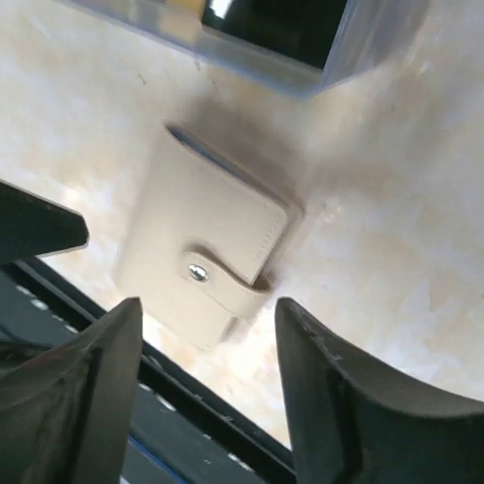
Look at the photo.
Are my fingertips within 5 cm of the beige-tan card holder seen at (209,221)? No.
